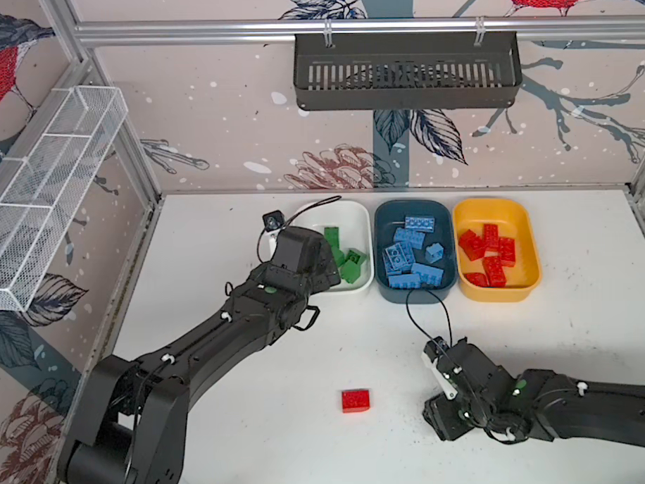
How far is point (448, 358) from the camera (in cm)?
73.1
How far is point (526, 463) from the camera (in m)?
0.835
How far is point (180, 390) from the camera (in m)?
0.462
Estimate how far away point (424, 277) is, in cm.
104.6
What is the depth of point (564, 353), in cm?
96.7
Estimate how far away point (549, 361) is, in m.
0.957
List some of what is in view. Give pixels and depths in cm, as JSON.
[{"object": "red lego", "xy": [354, 401], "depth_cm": 89.3}, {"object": "blue lego upper pile", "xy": [427, 225], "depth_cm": 115.1}]
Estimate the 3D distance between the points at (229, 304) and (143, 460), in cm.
21.1
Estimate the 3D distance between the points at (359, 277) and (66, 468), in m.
0.671
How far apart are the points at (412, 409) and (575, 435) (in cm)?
35.1
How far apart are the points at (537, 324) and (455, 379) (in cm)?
37.1
